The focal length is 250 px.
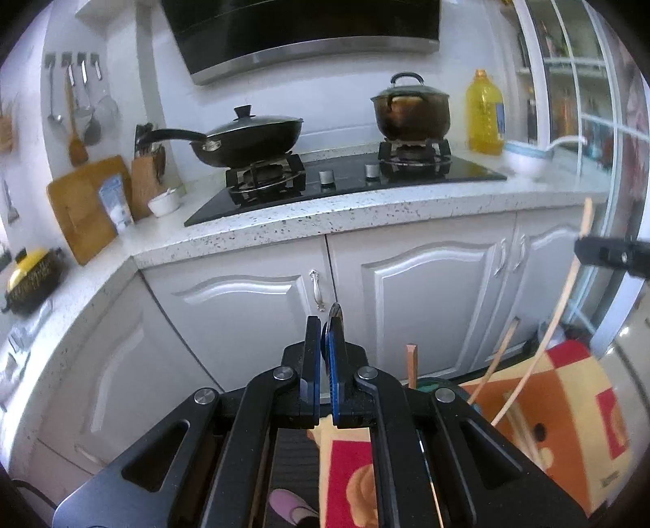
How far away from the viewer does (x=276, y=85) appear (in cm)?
74.1

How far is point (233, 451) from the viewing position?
0.046 m

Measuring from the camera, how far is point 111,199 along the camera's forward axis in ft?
1.843

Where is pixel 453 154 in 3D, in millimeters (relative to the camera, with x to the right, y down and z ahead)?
(459, -386, 720)

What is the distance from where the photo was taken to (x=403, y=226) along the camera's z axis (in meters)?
0.448

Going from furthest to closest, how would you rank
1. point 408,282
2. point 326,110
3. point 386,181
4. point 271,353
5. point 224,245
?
point 326,110
point 271,353
point 408,282
point 386,181
point 224,245

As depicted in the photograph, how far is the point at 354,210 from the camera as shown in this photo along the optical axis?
16.07 inches

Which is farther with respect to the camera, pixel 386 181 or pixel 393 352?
pixel 393 352

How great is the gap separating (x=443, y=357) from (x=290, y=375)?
781 mm

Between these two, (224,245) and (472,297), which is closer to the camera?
(224,245)

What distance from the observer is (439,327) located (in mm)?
610

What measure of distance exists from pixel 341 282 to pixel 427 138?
44.3cm

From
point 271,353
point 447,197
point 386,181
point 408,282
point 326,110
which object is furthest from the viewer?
point 326,110

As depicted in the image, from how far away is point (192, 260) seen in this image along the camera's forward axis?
0.472 m

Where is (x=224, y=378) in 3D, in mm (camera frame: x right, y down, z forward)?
(-321, 372, 722)

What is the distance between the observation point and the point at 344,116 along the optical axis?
0.818m

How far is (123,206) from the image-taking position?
23.99 inches

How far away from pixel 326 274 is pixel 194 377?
52.3 cm

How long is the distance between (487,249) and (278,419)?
579 mm

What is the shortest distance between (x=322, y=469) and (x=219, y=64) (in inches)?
42.87

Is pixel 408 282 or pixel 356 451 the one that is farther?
pixel 408 282

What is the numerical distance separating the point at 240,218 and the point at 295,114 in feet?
1.937

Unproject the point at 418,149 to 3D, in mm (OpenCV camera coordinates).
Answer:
(280, -336, 628)
